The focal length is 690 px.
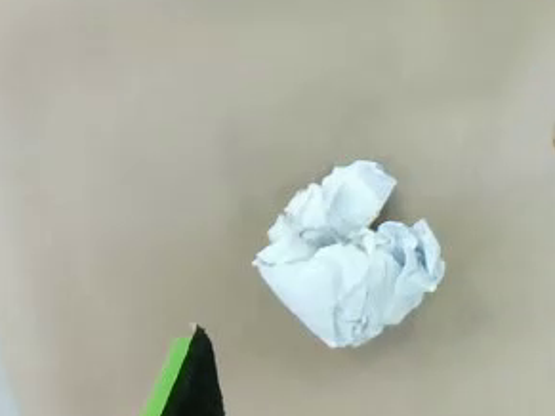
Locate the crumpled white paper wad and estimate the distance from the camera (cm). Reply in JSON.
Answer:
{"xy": [348, 254], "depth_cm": 20.1}

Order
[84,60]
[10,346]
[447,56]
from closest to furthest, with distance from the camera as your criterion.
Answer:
[447,56] < [84,60] < [10,346]

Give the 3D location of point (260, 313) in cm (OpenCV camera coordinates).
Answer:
(-0.6, 3.7, 24.4)

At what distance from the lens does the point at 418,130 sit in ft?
0.74

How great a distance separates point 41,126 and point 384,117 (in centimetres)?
12.5

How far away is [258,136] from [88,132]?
6.3cm

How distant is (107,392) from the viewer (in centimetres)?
25.8

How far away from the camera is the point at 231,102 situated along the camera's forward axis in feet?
0.77

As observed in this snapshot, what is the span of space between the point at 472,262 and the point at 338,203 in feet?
0.17

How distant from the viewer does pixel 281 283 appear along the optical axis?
0.21 meters

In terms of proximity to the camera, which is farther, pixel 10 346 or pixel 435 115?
pixel 10 346

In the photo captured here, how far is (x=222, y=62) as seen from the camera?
23.3cm

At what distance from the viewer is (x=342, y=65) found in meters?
0.23

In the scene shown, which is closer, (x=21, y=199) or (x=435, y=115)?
(x=435, y=115)

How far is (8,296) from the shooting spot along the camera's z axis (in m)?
0.26

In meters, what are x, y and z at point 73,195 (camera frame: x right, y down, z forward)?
(-0.076, -0.004, 0.249)

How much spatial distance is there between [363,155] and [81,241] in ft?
0.35

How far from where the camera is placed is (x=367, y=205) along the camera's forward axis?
22.2cm
